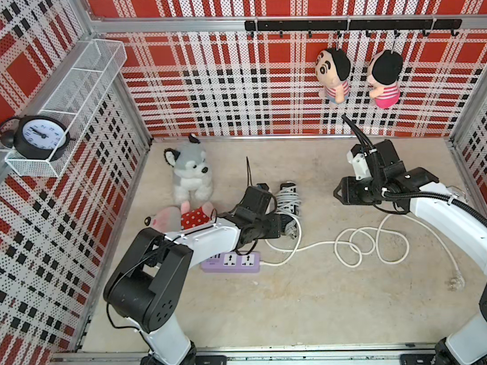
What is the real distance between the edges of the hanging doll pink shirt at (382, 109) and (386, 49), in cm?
17.7
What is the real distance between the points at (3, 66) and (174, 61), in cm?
45.0
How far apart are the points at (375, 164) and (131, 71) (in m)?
0.837
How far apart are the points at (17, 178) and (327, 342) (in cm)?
78.1
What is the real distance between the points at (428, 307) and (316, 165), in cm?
55.3
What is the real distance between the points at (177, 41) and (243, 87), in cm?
25.0
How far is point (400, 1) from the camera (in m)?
0.894
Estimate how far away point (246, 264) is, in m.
0.892
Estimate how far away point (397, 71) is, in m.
0.980
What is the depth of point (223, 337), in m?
0.813
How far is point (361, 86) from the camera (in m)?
1.125
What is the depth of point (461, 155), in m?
1.245
